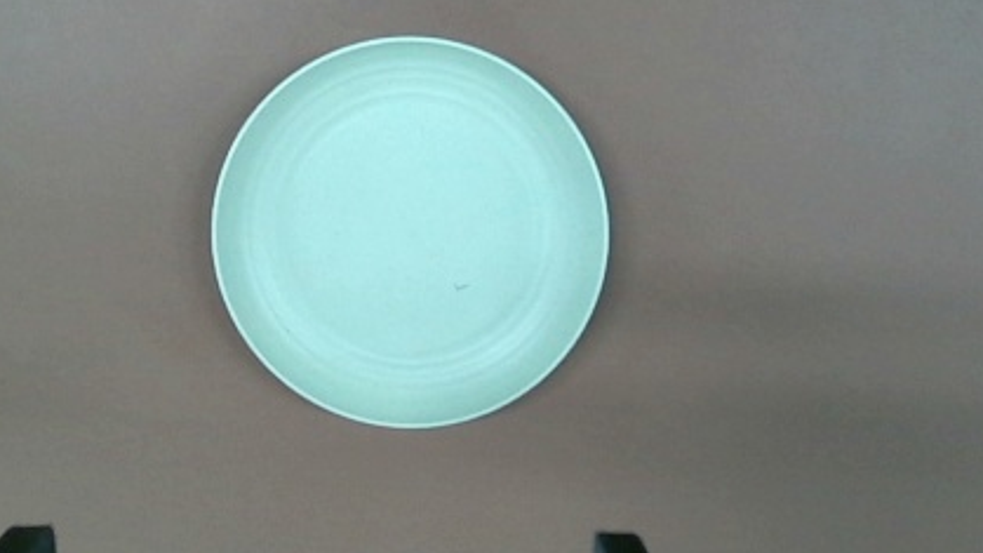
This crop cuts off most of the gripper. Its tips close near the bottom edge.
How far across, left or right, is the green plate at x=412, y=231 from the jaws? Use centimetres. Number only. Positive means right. 2.6
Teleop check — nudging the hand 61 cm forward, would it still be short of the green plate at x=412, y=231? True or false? false
